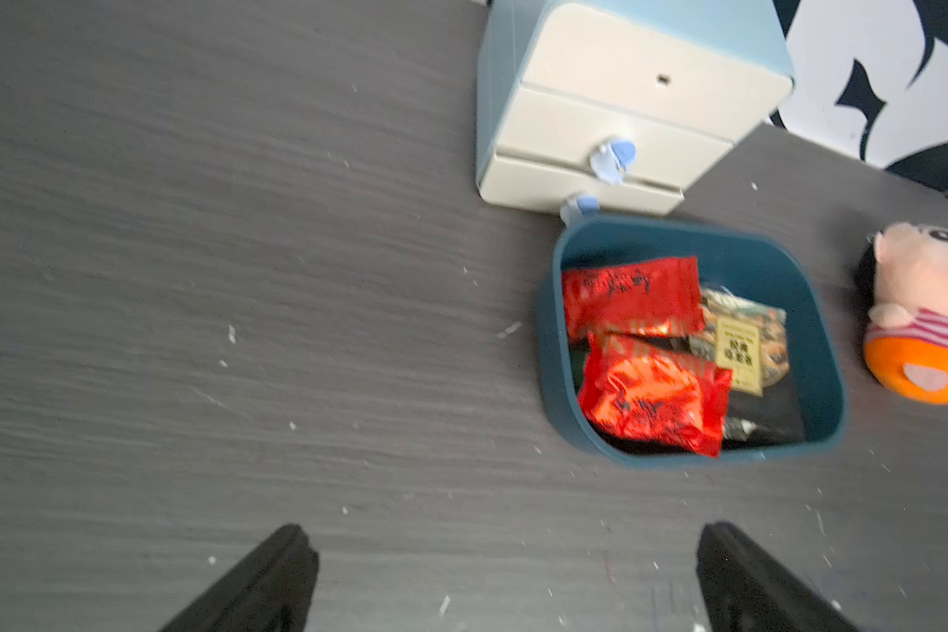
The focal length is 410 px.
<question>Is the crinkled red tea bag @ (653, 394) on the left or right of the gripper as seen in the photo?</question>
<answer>Right.</answer>
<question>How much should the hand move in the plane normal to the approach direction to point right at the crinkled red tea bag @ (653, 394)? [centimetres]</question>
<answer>9.9 centimetres to the right / 6.8 centimetres down.</answer>
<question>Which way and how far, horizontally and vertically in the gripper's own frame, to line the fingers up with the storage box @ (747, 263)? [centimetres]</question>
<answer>22.4 centimetres to the right / 3.7 centimetres down.</answer>
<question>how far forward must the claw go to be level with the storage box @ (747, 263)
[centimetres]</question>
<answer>Approximately 28.5 centimetres.</answer>
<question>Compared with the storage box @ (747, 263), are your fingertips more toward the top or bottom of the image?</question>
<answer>Bottom.</answer>
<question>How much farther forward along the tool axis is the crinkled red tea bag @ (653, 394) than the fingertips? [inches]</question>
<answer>Approximately 5.8 inches.</answer>
